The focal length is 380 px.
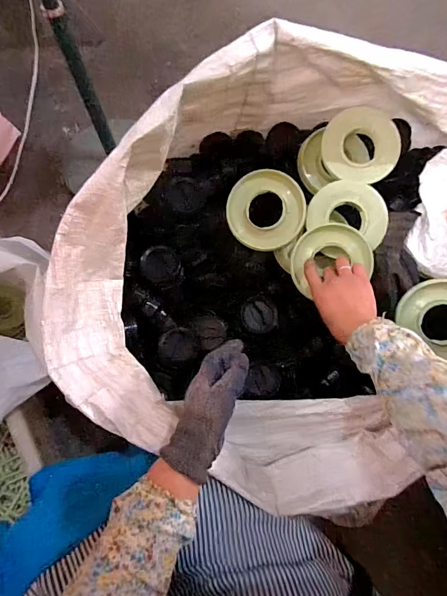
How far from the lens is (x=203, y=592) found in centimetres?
40.5

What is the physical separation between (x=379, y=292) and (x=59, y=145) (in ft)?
3.241

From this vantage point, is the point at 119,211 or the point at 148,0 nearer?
the point at 119,211

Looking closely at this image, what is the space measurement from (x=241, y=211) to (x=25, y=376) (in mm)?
444

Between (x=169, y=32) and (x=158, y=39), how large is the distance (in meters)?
0.054

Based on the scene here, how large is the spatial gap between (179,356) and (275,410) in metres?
0.204

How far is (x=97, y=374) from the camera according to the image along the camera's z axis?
20.63 inches

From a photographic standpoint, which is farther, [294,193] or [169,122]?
[294,193]

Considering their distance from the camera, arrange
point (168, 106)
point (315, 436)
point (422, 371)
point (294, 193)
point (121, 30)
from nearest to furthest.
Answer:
point (422, 371) → point (168, 106) → point (315, 436) → point (294, 193) → point (121, 30)

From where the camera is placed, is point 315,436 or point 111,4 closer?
point 315,436

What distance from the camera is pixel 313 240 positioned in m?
0.635

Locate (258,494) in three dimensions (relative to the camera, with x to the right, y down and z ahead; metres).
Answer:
(0.044, 0.250, 0.472)

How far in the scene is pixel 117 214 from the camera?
1.669 ft

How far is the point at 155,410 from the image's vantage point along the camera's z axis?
500 mm

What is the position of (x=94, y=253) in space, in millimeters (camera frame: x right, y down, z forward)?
(-182, -61, 540)

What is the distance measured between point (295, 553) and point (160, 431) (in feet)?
0.712

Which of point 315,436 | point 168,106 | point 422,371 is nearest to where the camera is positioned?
point 422,371

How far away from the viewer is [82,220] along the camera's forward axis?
0.502 m

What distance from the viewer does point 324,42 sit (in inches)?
19.33

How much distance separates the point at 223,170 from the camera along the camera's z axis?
65.5 centimetres

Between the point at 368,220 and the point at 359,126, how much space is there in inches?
6.62

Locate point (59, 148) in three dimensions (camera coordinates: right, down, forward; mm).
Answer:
(-475, -433, 1120)

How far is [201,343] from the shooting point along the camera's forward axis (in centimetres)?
67.1
